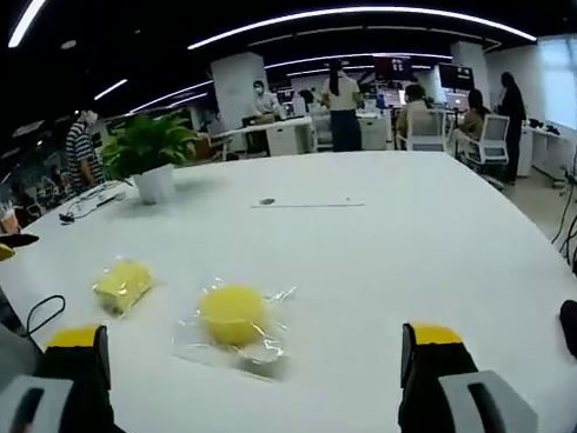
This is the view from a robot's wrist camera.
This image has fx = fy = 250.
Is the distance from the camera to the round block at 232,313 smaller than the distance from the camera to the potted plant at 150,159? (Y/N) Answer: Y
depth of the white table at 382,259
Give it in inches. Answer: 14.9 inches, roughly.
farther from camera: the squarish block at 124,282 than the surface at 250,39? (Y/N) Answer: N
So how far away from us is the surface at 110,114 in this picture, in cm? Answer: It's about 470.2 centimetres away.
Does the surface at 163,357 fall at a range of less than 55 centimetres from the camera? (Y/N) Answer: Y
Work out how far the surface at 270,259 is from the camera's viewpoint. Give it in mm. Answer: It's 421 millimetres away.
